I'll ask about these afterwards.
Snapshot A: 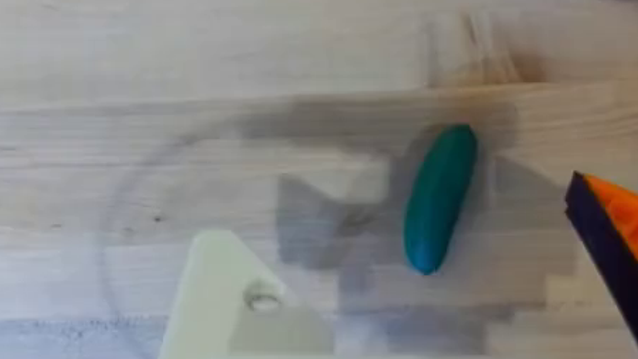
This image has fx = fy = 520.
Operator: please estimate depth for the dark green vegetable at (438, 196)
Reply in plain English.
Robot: The depth at the dark green vegetable at (438, 196) is 11.4 inches.
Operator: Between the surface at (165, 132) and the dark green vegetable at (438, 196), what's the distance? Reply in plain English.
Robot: Between the surface at (165, 132) and the dark green vegetable at (438, 196), the distance is 7.0 inches.
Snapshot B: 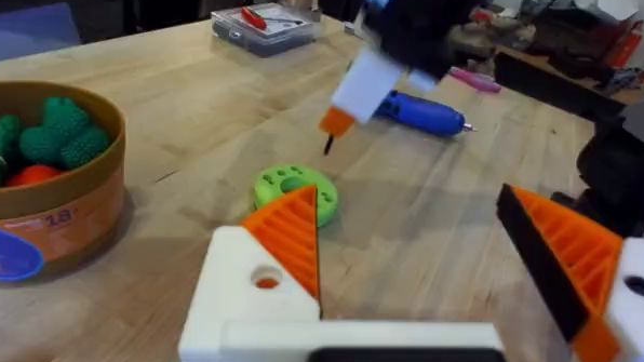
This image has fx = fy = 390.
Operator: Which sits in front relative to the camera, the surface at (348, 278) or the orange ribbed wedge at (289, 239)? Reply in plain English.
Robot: Weighing the surface at (348, 278) against the orange ribbed wedge at (289, 239) for camera distance, the nearer is the orange ribbed wedge at (289, 239).
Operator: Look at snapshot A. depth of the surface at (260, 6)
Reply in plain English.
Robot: In camera coordinates, the surface at (260, 6) has a depth of 13.0 inches.
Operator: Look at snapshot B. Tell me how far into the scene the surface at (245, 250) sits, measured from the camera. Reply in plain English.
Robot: Along the camera's viewing axis, the surface at (245, 250) is 4.6 inches out.
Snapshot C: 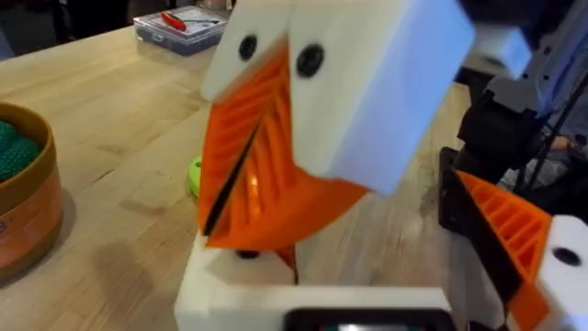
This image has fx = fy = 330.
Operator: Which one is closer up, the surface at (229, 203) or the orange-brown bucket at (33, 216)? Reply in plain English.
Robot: Between the surface at (229, 203) and the orange-brown bucket at (33, 216), the one more in the foreground is the surface at (229, 203).
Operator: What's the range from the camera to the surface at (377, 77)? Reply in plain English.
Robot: From where the picture was taken, the surface at (377, 77) is about 3.5 inches away.
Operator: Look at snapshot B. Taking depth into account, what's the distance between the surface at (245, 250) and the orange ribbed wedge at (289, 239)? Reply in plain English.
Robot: The distance separating the surface at (245, 250) and the orange ribbed wedge at (289, 239) is roughly 0.7 inches.
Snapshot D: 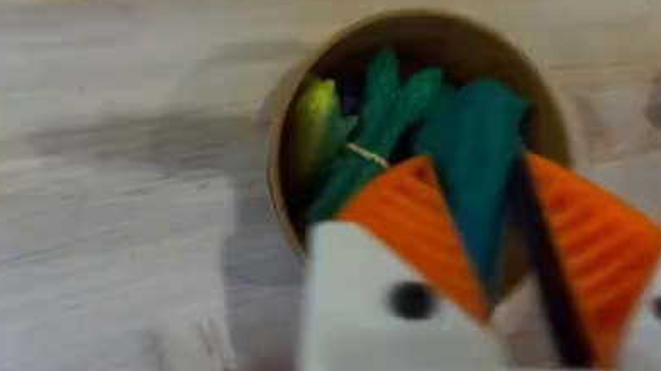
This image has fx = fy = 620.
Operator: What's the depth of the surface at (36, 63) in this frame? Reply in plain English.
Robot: Measured from the camera, the surface at (36, 63) is 12.8 inches away.
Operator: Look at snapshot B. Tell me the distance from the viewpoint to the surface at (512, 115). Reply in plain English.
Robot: The surface at (512, 115) has a depth from the camera of 30.5 inches.
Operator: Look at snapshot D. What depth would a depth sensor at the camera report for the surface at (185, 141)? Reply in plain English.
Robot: The depth of the surface at (185, 141) is 13.4 inches.
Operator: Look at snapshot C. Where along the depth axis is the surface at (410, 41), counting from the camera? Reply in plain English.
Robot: The surface at (410, 41) appears at a camera distance of 3.6 inches.
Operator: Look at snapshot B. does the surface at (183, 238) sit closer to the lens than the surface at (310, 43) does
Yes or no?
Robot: Yes
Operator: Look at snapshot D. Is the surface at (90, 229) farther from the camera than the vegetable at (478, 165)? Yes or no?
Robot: Yes
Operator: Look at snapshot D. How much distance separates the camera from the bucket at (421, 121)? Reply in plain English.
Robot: The bucket at (421, 121) lies at roughly 11.5 inches from the camera.
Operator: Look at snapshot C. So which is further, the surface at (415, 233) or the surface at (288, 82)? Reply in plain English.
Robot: Comparing the surface at (415, 233) with the surface at (288, 82), the object at greater depth is the surface at (415, 233).
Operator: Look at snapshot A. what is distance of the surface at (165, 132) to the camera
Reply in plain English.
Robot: Relative to the camera, the surface at (165, 132) sits at a depth of 13.2 inches.
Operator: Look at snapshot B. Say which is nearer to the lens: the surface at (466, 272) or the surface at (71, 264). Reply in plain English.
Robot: For the surface at (466, 272) versus the surface at (71, 264), closer to the camera is the surface at (71, 264).
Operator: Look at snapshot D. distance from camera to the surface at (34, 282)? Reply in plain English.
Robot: The distance from the camera to the surface at (34, 282) comes out to 12.5 inches.
